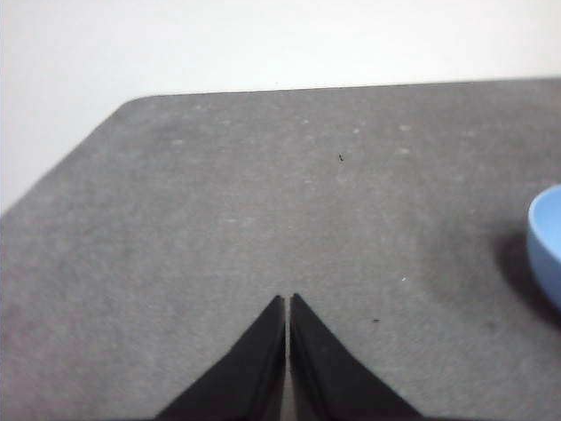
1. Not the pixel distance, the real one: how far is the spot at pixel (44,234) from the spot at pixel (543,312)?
roughly 40.1 centimetres
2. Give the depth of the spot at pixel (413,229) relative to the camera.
roughly 34.7 centimetres
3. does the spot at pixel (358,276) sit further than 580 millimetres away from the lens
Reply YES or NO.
NO
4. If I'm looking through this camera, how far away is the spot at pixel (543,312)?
roughly 26.4 centimetres
